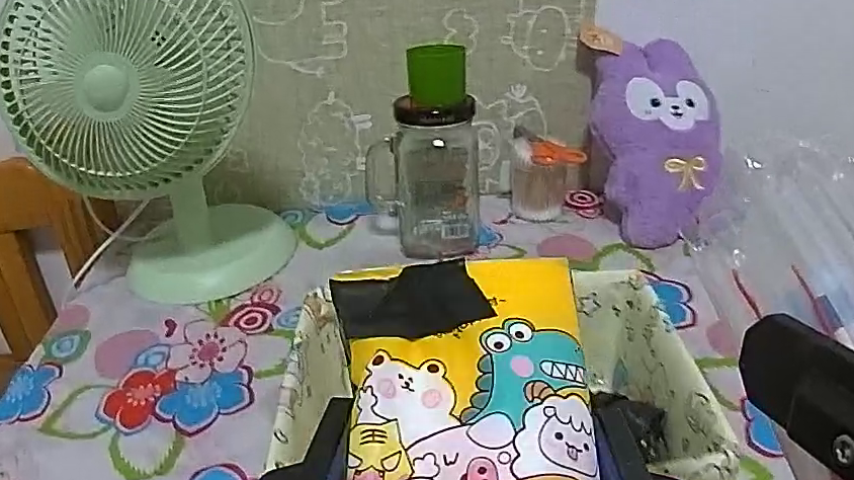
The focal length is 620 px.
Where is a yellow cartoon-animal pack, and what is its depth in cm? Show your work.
Pixel: (470, 451)
Endpoints: (348, 454), (595, 444)
Span in the image = sqrt((595 - 348)^2 + (454 - 444)^2) = 247 px
Physical span ≈ 4.1 cm
Distance from the camera = focal length * physical span / span in the image = 620 * 4.1 / 247 = 10.3 cm
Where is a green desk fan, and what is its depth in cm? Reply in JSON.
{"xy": [131, 96], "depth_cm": 37.9}
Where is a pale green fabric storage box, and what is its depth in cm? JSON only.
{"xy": [677, 360], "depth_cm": 29.2}
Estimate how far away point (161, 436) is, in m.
0.369
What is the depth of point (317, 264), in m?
0.568
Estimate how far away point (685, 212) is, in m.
0.570
